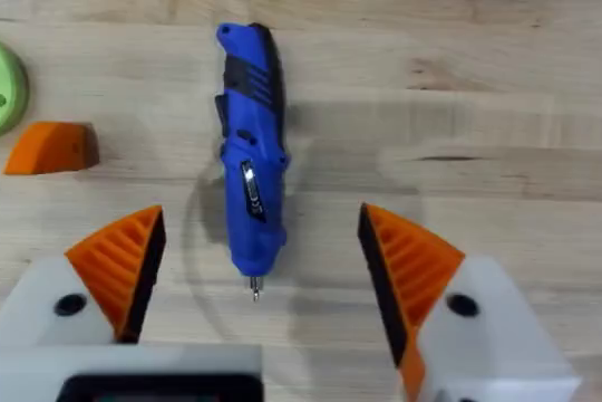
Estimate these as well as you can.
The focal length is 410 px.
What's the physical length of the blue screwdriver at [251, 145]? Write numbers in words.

Twenty centimetres

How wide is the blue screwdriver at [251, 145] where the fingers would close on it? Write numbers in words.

Five centimetres

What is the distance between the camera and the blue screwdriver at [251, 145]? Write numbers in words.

Thirty-two centimetres

